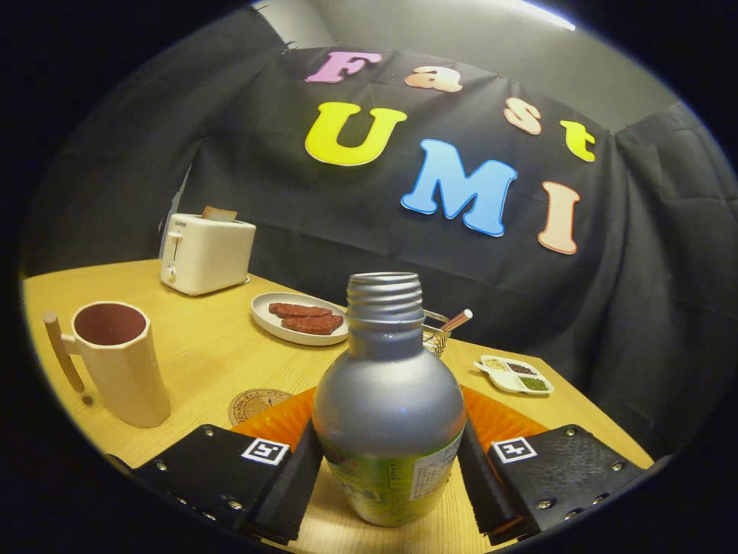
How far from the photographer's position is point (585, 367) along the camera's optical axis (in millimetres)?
622

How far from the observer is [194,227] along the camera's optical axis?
1.192ft

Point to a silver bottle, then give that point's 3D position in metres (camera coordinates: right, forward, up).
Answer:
[387,400], at (0.005, 0.074, -0.047)

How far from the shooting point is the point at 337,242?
67.5cm

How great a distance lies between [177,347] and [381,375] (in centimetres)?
27.7

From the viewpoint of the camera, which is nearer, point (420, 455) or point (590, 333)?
point (420, 455)

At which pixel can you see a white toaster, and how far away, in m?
[205,255], 0.389 m

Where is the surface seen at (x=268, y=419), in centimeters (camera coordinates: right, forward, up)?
(-4.6, 8.8, -7.1)

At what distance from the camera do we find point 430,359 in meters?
0.09

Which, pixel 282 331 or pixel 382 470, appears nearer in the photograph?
pixel 382 470

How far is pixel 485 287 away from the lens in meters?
0.66

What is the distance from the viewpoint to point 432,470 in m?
0.07

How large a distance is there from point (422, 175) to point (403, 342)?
67.6 cm

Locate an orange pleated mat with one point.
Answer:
[503,419]

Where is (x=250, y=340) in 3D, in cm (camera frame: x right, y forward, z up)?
(-16.0, 30.2, -9.5)

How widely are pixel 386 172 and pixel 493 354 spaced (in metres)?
0.61

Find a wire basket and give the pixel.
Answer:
[436,335]

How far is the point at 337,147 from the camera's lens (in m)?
0.65

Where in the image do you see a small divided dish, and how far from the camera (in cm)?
(514, 375), 37.8 cm

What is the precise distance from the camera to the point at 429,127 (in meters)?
0.63

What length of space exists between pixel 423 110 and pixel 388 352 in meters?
0.85

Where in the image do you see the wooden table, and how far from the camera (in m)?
(211, 346), 0.255 m

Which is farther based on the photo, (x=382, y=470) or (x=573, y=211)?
(x=573, y=211)
